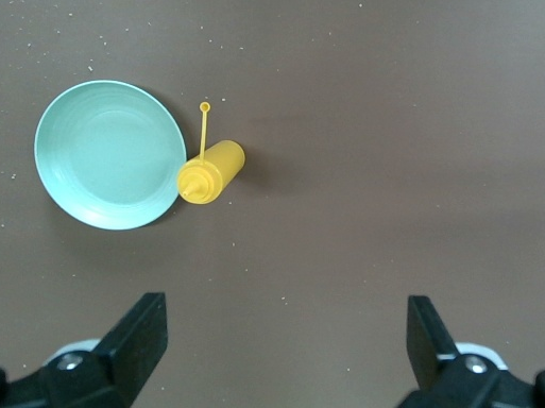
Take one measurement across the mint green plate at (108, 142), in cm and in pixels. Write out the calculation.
Physical span ≈ 19.7 cm
Edges: (91, 224), (126, 83)
Span in the image = √((126 - 91)² + (224 - 83)²) = 145 px
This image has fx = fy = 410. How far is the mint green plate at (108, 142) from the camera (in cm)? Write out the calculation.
Depth = focal length × physical span / span in the image = 410 × 19.7 / 145 = 55.7 cm
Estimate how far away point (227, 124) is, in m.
0.551
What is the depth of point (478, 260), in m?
0.587
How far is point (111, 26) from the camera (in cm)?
52.8
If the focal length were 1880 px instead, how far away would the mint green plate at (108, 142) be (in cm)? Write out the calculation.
Depth = focal length × physical span / span in the image = 1880 × 19.7 / 145 = 255.4 cm
